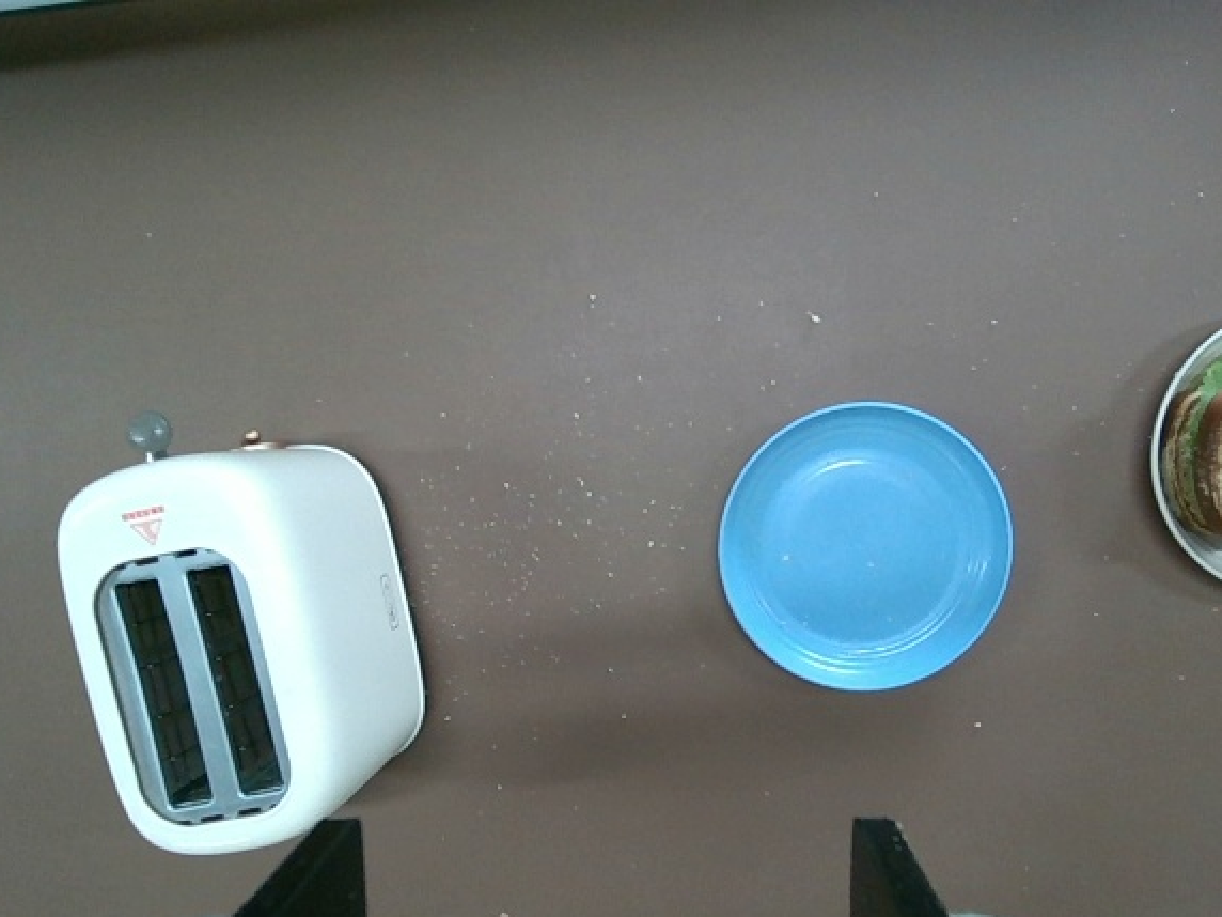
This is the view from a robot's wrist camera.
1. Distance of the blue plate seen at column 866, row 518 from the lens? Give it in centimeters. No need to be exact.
The camera is 58 centimeters from the blue plate seen at column 866, row 518.
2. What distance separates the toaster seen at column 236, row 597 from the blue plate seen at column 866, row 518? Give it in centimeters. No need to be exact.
The distance is about 40 centimeters.
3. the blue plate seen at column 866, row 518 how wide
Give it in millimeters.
Maybe 197 millimeters.
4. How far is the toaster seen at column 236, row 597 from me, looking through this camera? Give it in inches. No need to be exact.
18 inches, roughly.
